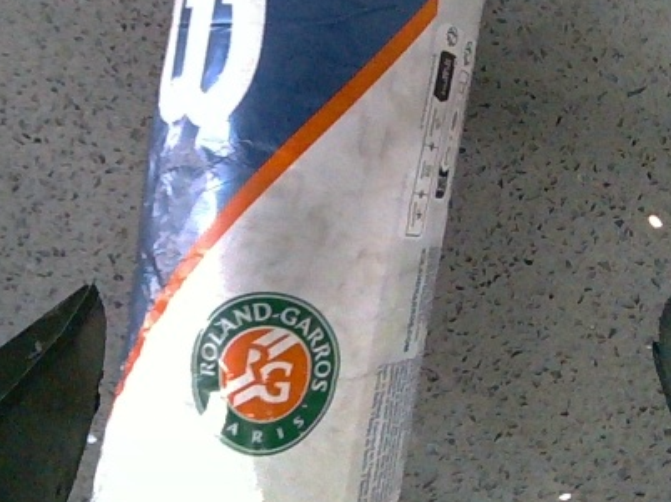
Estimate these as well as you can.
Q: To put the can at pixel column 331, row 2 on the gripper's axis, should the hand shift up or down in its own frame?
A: up
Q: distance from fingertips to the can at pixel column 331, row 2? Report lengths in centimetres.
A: about 5.7 cm
